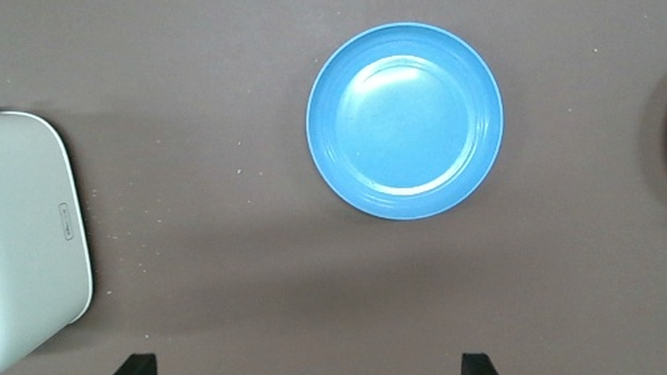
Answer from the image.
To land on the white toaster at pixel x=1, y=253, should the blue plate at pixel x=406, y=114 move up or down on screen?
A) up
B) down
B)
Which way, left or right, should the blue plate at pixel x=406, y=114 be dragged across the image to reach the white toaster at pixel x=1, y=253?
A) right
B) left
B)
